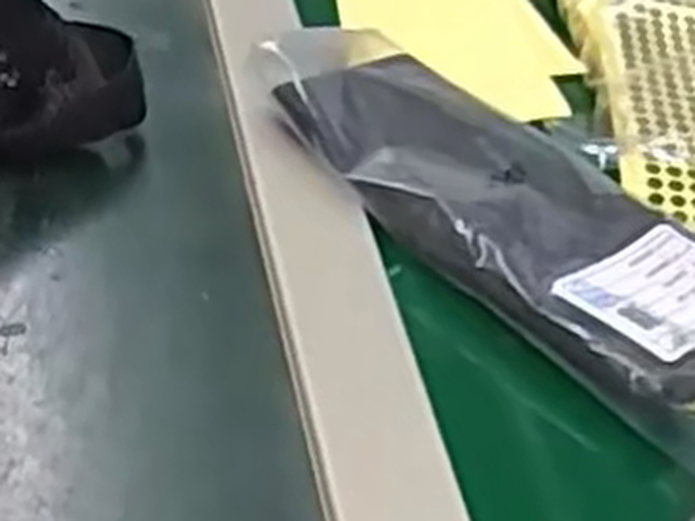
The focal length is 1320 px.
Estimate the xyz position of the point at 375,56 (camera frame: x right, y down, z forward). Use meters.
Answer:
(0.011, -0.085, 0.553)

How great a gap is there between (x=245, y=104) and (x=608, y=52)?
6.50 inches

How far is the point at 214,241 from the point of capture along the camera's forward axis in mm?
444

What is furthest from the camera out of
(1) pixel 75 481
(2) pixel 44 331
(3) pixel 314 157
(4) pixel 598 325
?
(3) pixel 314 157

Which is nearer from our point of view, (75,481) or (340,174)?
(75,481)

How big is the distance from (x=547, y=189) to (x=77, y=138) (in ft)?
0.579

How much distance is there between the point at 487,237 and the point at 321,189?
6.4 centimetres

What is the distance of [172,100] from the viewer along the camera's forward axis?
0.505 meters

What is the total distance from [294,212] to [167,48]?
10.7cm

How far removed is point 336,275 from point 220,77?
113mm

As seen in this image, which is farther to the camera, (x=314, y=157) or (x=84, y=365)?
(x=314, y=157)

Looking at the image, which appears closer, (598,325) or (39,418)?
(39,418)

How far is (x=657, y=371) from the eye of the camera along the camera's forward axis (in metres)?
0.433

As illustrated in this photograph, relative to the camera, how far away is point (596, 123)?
562mm

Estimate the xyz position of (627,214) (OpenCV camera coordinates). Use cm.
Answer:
(10.2, -1.7, 50.6)

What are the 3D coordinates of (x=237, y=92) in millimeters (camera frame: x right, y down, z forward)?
(-43, -66, 517)

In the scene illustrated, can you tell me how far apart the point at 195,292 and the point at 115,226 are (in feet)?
0.139

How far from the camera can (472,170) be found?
50.3cm

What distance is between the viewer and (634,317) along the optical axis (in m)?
0.453

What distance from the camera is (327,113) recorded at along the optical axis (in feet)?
1.634

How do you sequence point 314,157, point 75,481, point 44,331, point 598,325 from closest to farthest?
1. point 75,481
2. point 44,331
3. point 598,325
4. point 314,157

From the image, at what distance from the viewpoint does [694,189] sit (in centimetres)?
52.2

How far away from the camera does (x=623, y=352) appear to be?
439mm
